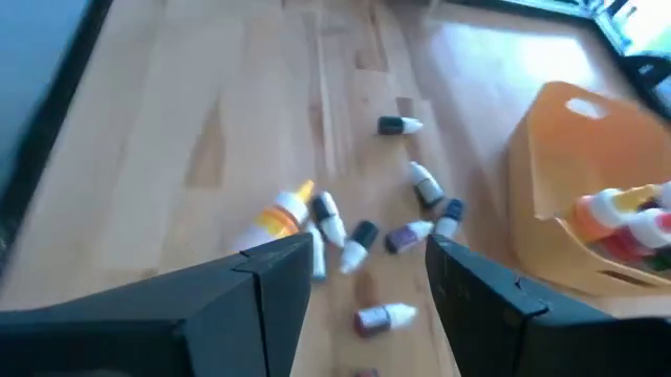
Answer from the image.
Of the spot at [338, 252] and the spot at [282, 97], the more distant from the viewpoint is the spot at [282, 97].
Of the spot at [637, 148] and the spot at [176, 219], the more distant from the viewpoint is the spot at [637, 148].
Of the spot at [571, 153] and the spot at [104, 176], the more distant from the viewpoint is the spot at [571, 153].
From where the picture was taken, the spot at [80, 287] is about 23.3 cm away.
